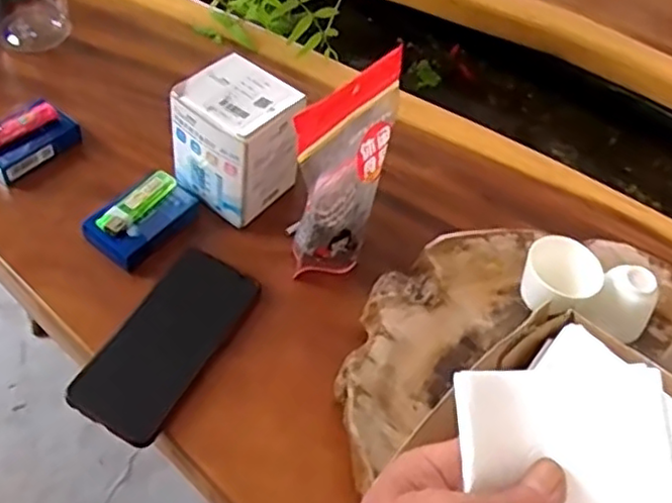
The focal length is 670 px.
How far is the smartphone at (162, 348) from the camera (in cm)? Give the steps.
Edges: (223, 261), (101, 425)
Real size across the line of sight ≈ 16.0 cm
Size in the image = √((223 - 101)² + (425 - 261)²) = 204 px
Depth = focal length · real size / size in the image = 670 · 16.0 / 204 = 52.5 cm
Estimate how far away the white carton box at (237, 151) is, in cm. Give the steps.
Edges: (237, 53), (237, 227)
Real size across the line of sight ≈ 15.8 cm
Size in the image = 227 - 53 = 174 px
Depth = focal length · real size / size in the image = 670 · 15.8 / 174 = 60.8 cm
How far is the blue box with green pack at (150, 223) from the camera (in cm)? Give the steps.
Edges: (101, 252), (181, 186)
Real size across the line of sight ≈ 9.1 cm
Size in the image = √((181 - 101)² + (252 - 186)²) = 104 px
Depth = focal length · real size / size in the image = 670 · 9.1 / 104 = 58.6 cm
